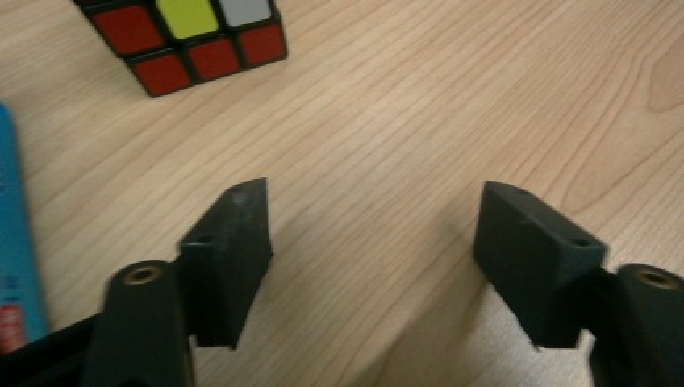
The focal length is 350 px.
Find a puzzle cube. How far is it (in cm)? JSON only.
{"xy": [186, 42], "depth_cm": 11.8}
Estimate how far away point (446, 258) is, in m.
0.103
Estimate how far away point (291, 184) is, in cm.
11.4
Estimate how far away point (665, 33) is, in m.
0.142
